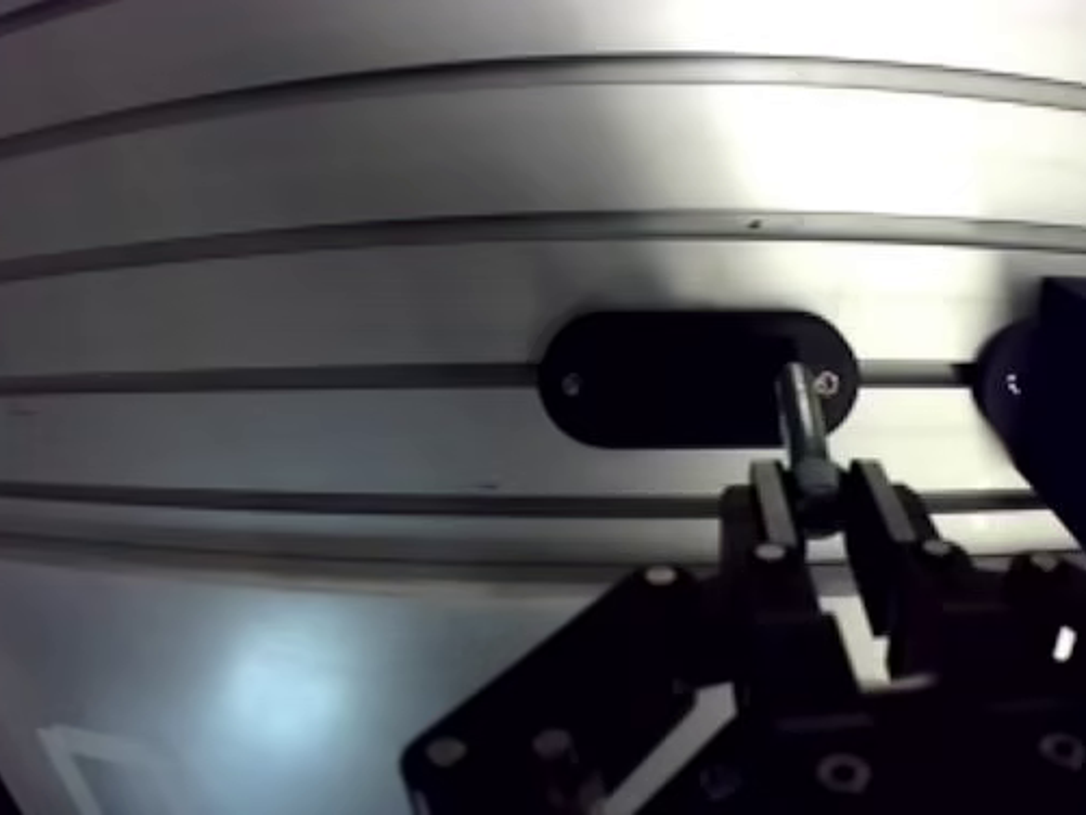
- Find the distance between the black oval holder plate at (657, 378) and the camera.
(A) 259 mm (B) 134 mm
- A
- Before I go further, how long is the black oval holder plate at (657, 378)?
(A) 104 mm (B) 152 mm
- A
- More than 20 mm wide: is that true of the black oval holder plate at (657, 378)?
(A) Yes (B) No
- A
